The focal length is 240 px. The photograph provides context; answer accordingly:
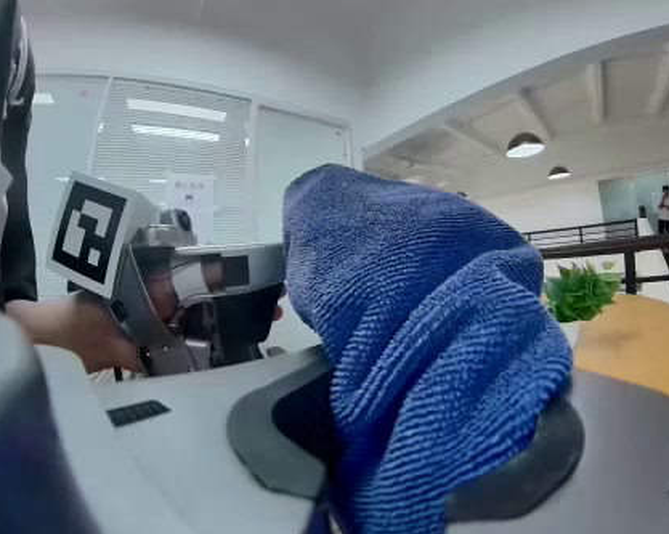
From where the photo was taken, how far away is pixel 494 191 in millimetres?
5493

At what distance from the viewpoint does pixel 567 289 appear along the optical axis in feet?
1.51

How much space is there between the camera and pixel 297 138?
6.482 ft

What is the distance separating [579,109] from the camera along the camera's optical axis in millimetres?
2672

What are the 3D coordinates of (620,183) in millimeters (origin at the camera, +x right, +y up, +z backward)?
(6715, 1726, -2972)

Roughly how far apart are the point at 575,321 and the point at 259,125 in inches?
88.77

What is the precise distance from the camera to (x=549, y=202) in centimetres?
446.3

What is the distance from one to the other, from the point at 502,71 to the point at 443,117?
63.2cm

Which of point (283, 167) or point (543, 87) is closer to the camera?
point (283, 167)

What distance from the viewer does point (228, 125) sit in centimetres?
166.3

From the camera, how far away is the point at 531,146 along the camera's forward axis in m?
2.03

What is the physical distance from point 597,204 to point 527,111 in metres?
3.15

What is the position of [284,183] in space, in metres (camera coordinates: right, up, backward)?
(-0.423, 0.657, -1.941)

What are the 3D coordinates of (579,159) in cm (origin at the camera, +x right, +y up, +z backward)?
(580.6, 243.5, -349.0)

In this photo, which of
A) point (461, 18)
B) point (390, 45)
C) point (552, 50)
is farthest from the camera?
point (390, 45)

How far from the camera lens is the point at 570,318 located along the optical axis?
464 millimetres

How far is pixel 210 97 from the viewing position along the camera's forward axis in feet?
5.14

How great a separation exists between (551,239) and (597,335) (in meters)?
6.33

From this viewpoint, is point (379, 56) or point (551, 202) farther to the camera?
point (551, 202)

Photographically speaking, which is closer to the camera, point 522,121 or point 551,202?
point 522,121

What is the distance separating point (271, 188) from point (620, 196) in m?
7.37

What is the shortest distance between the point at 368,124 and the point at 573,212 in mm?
5811

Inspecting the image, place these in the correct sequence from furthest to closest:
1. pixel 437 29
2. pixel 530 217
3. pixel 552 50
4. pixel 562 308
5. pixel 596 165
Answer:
pixel 530 217 > pixel 596 165 > pixel 437 29 > pixel 552 50 > pixel 562 308
